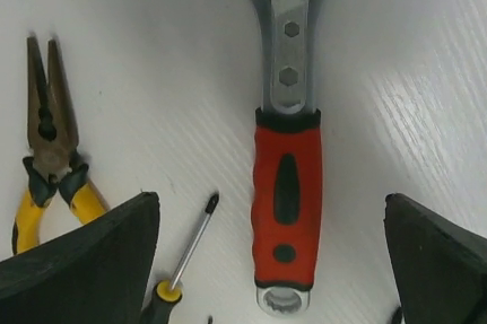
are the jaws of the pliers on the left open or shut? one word Open
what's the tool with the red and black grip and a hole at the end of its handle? It's a wrench.
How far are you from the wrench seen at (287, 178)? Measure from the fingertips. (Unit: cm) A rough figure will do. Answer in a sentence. Distance from the claw tips to the wrench seen at (287, 178) is estimated at 6 cm.
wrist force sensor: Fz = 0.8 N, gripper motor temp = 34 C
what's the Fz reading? 0.8 N
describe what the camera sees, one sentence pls A few hand tools, including pliers, a screwdriver and a red-handled wrench, lie on a pale surface between two dark gripper fingers.
